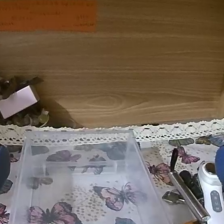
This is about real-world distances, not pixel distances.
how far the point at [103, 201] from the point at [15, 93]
0.240 m.
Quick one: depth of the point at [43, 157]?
0.414 m.
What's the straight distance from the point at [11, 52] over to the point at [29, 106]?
0.114 m.
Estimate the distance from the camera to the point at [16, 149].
0.415 m.
